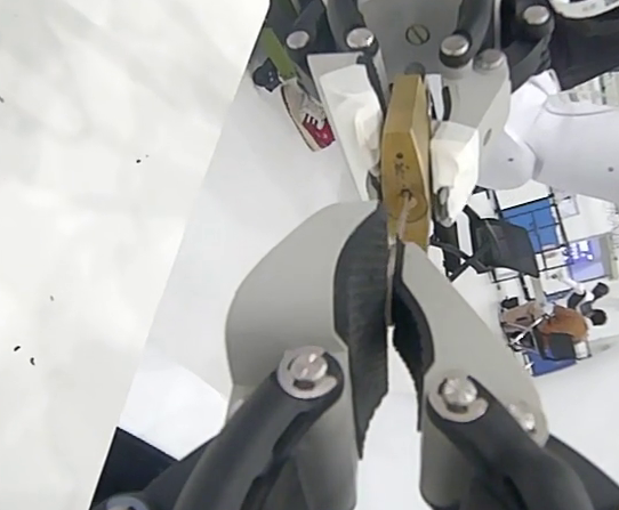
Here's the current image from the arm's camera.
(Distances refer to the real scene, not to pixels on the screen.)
[INFO] Euclidean distance the point at (291, 156) to the point at (215, 391): 1.575 meters
[INFO] estimated depth of the point at (232, 499): 0.073 meters
[INFO] the point at (23, 389) depth estimate: 0.267 meters
[INFO] viewer distance to the point at (215, 391): 0.800 meters
